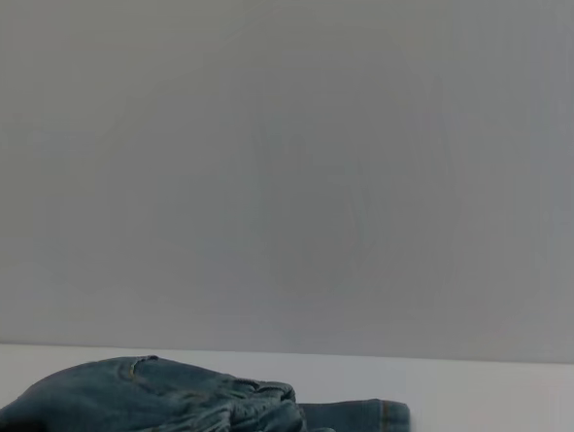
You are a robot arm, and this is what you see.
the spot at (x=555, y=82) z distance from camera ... 0.379 m.
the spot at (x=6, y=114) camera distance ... 0.552 m.
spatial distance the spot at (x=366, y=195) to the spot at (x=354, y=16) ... 0.128 m.
